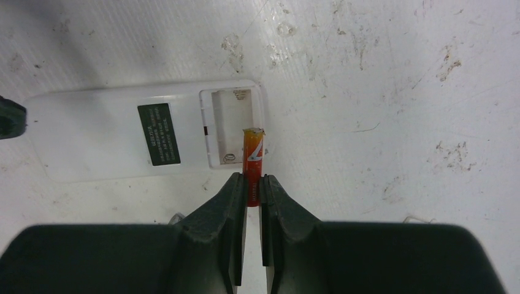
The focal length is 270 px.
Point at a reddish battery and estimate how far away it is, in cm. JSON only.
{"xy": [253, 134], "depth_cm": 13.7}
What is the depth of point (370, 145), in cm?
18.3
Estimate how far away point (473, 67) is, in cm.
16.7
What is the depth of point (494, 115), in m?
0.180
